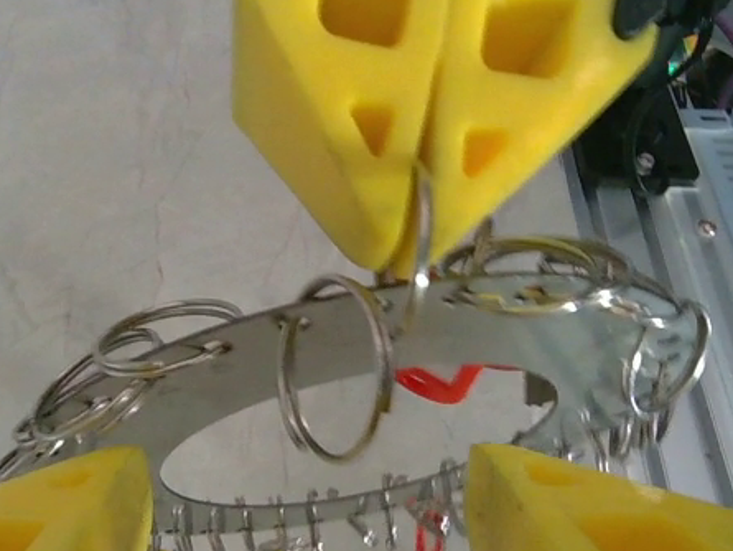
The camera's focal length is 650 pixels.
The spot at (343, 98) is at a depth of 71 mm.
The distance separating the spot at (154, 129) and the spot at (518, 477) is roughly 379 mm.
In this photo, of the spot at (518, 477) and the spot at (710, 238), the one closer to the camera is the spot at (518, 477).
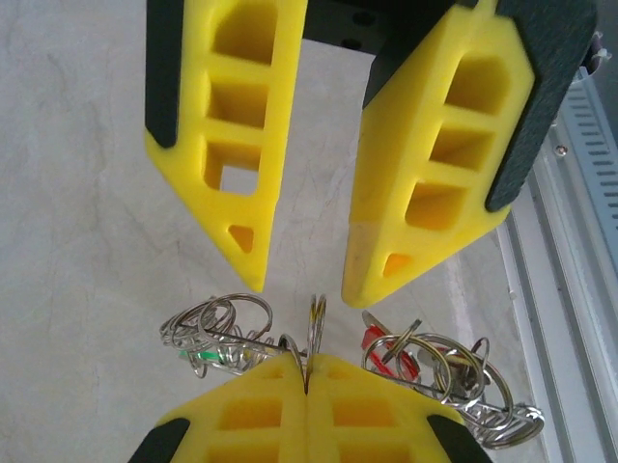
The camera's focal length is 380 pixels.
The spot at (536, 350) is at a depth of 290 mm.
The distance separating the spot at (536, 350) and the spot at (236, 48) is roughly 317 mm.
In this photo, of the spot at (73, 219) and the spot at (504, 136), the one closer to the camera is the spot at (504, 136).
